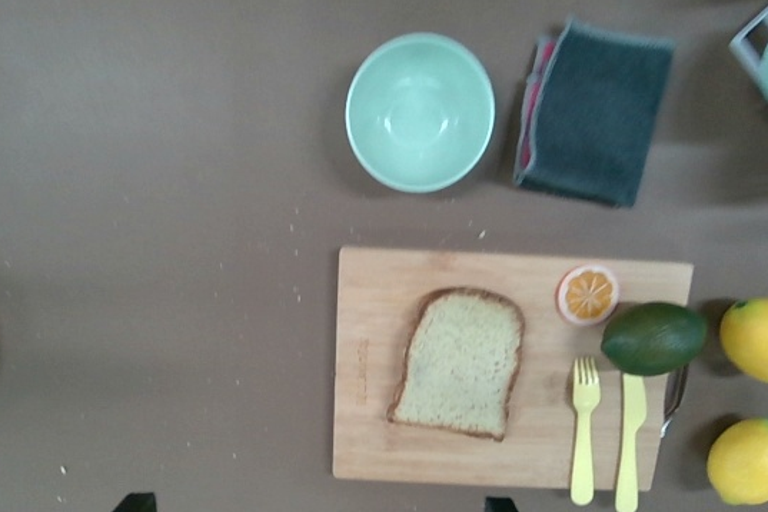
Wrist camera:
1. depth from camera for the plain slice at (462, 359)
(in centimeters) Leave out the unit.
52.1
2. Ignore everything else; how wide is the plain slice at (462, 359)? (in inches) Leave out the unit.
4.2
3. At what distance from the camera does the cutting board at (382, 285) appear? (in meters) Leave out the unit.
0.521
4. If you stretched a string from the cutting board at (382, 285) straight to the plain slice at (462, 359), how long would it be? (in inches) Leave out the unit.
4.0
